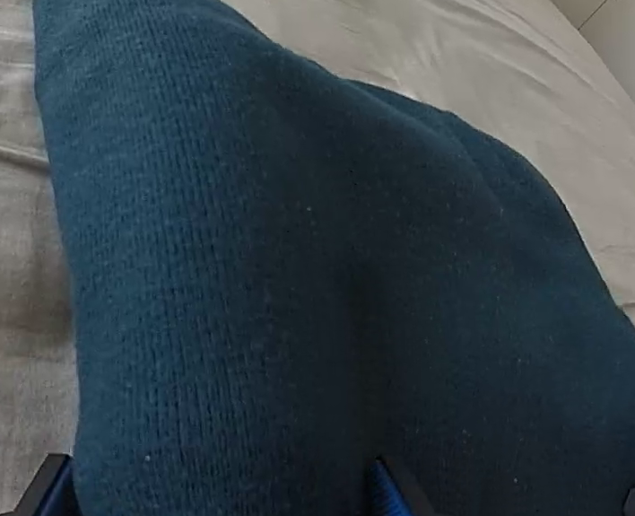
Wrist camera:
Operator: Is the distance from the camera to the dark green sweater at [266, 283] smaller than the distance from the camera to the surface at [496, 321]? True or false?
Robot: True.
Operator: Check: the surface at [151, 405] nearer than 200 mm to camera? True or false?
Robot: True.
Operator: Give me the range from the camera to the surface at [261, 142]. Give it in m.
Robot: Around 0.120 m.
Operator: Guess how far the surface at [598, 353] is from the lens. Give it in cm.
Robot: Around 20.0 cm.
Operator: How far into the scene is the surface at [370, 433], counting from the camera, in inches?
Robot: Around 4.6 in.
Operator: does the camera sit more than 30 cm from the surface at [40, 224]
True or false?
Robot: False.
